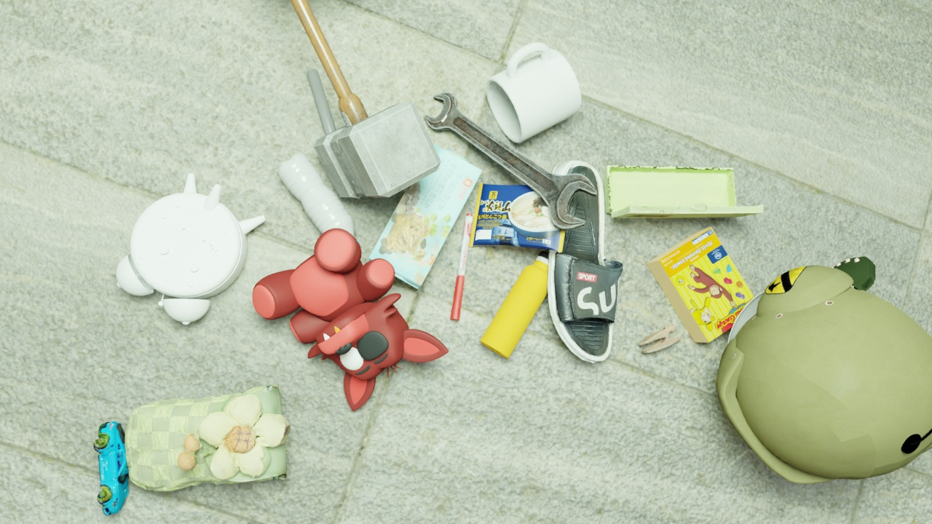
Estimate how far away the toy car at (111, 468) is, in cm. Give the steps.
Edge pixels: (108, 421), (114, 514)
Actual span ≈ 10.7 cm
Span in the image = √((114 - 108)² + (514 - 421)²) = 93 px
Focal length ≈ 670 px
Distance from the camera = focal length × actual span / span in the image = 670 × 10.7 / 93 = 77.1 cm
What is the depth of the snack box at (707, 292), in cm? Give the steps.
Edge pixels: (677, 244), (729, 330)
Actual span ≈ 13.6 cm
Span in the image = √((729 - 677)² + (330 - 244)²) = 100 px
Distance from the camera = focal length × actual span / span in the image = 670 × 13.6 / 100 = 91.1 cm
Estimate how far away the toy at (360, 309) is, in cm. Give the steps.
Edge pixels: (326, 231), (425, 362)
Actual span ≈ 19.6 cm
Span in the image = √((425 - 326)² + (362 - 231)²) = 164 px
Distance from the camera = focal length × actual span / span in the image = 670 × 19.6 / 164 = 80.1 cm
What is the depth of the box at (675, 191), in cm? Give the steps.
Edge pixels: (606, 205), (763, 205)
Actual span ≈ 20.9 cm
Span in the image = 763 - 606 = 157 px
Distance from the camera = focal length × actual span / span in the image = 670 × 20.9 / 157 = 89.2 cm
